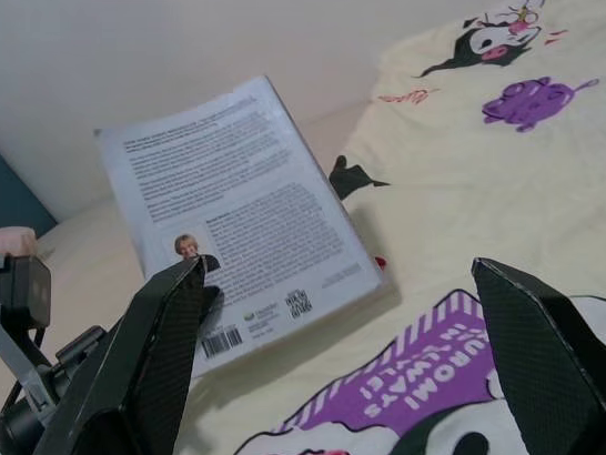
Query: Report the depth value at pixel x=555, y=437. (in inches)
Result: 3.0
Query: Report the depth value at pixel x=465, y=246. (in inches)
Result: 13.4
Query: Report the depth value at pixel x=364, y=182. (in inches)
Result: 21.0
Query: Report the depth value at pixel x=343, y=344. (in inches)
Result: 12.1
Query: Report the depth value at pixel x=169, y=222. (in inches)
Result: 13.6
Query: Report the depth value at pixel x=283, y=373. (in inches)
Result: 12.0
